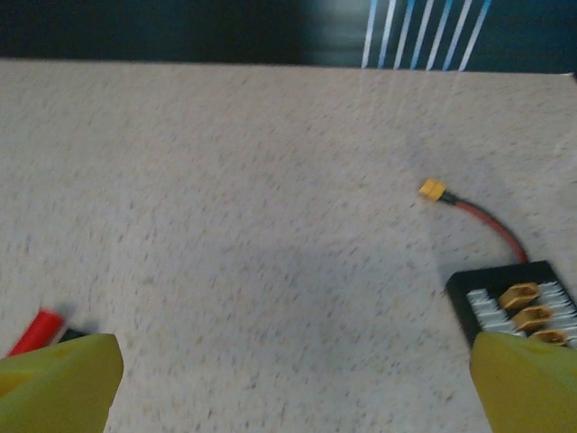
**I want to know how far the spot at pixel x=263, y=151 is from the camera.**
Roughly 323 millimetres.

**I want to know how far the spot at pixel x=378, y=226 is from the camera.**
Roughly 270 millimetres.

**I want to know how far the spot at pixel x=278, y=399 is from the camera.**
Roughly 200 millimetres.

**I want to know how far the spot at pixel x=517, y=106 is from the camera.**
Roughly 356 millimetres.

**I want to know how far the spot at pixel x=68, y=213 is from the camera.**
Roughly 283 millimetres.

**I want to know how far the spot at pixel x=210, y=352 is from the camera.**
Roughly 217 millimetres.

